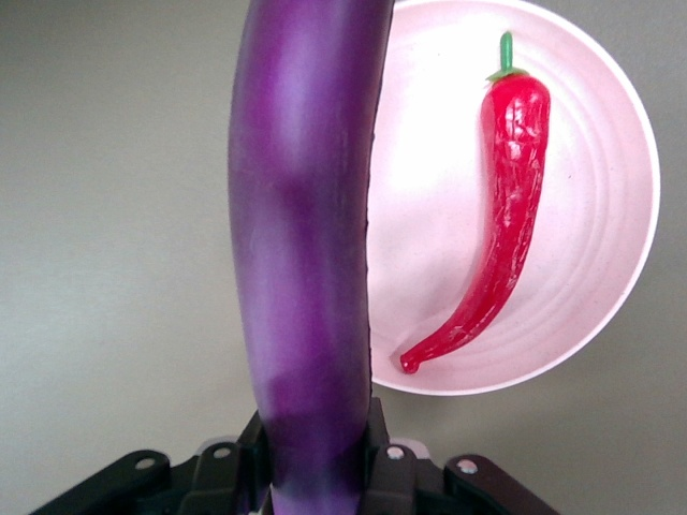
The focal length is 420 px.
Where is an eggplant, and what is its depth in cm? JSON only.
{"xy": [311, 56], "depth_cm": 8.4}
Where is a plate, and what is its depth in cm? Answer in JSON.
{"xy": [595, 227], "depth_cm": 20.8}
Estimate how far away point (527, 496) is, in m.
0.10
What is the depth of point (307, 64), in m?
0.09
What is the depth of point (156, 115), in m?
0.24
